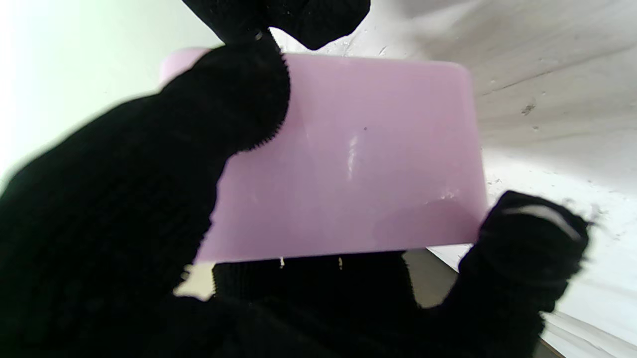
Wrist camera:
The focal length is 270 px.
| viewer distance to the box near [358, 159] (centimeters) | 9.6 |
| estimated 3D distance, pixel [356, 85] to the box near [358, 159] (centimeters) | 2.8 |
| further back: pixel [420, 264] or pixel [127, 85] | pixel [127, 85] |
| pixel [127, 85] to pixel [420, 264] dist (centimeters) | 83.8 |
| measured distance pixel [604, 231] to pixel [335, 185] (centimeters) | 20.4 |
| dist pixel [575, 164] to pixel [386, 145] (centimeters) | 15.3 |
